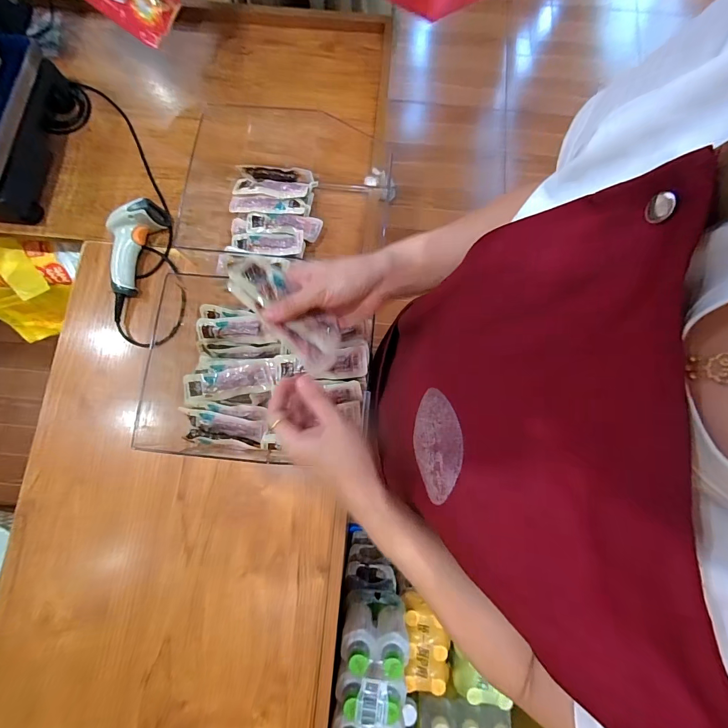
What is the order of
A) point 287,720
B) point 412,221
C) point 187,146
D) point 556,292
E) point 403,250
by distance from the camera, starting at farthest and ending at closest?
1. point 412,221
2. point 187,146
3. point 287,720
4. point 403,250
5. point 556,292

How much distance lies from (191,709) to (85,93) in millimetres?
1007

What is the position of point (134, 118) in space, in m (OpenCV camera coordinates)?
(-0.416, -0.445, 0.657)

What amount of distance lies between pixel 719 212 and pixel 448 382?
0.468 ft

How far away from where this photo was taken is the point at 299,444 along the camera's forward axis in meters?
0.298

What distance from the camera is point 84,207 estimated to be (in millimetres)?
626

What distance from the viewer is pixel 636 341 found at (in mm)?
152

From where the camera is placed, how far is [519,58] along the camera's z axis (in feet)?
5.216

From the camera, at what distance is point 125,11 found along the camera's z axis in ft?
1.802

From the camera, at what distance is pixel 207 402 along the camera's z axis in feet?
1.618

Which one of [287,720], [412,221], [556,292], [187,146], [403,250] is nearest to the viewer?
[556,292]

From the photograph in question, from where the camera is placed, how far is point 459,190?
1465mm

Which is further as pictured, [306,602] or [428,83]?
[428,83]

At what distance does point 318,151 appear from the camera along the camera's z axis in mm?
629

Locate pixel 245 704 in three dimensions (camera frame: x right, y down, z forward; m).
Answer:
(-0.163, 0.466, 0.496)

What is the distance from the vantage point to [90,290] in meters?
0.599

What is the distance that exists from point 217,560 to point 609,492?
1.781 feet

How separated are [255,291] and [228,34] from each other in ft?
2.193

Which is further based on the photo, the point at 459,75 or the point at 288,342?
the point at 459,75

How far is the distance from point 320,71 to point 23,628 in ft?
3.325

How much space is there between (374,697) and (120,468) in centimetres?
51.1

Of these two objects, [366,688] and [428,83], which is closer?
[366,688]

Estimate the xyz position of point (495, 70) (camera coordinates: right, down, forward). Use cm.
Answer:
(58.1, -129.7, 160.1)
